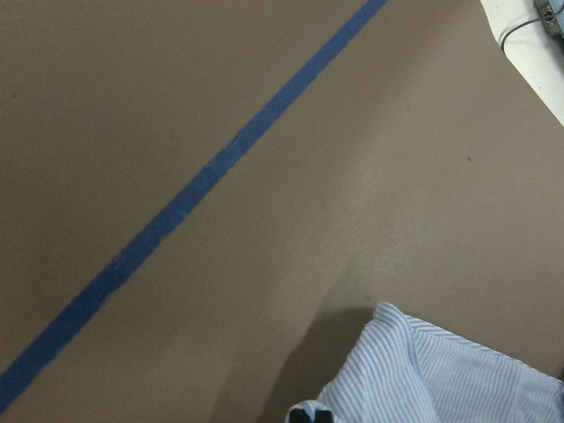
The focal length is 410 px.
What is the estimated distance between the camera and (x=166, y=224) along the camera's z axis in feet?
0.610

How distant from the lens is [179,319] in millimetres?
179

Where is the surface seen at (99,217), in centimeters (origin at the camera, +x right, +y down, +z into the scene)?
(-7.8, 0.1, 17.4)

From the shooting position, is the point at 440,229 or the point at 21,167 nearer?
the point at 21,167

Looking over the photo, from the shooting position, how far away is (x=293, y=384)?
0.195 m

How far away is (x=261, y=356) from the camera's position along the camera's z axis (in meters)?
0.191

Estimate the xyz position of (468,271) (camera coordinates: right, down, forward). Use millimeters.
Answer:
(119, 37, 263)

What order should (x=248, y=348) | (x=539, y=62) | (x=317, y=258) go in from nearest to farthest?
(x=248, y=348)
(x=317, y=258)
(x=539, y=62)

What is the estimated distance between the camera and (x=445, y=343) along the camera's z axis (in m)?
0.236

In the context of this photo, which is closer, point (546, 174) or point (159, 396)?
point (159, 396)

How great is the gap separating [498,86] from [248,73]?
0.215 metres

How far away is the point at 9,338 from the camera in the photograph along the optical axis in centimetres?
15.1

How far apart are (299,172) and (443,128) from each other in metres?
0.124

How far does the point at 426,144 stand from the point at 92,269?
21.4 cm

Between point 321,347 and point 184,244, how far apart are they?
0.279ft

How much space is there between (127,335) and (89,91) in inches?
4.29

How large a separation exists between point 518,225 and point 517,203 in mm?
17

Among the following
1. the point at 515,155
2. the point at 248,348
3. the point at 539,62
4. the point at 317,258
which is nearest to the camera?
the point at 248,348

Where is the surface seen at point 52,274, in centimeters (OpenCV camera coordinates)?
(-9.1, 2.4, 16.2)

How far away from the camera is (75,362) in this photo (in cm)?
15.8

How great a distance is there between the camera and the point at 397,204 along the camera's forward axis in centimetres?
24.9

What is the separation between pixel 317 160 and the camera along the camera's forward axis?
0.231 m

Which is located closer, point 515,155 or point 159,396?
point 159,396
